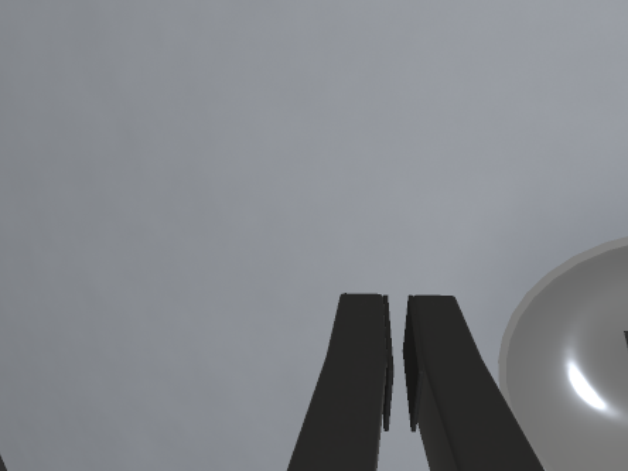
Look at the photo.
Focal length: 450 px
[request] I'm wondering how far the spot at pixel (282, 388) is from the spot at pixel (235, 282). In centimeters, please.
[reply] About 7.4 cm.
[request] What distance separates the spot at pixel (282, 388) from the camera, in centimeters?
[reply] I'd estimate 29.2 cm.
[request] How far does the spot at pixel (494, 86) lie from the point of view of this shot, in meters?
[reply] Depth: 0.174 m.
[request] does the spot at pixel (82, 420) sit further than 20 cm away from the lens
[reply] Yes.
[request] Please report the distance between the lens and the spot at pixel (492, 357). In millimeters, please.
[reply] 215 mm, roughly.
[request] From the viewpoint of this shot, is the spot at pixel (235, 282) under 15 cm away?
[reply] No.
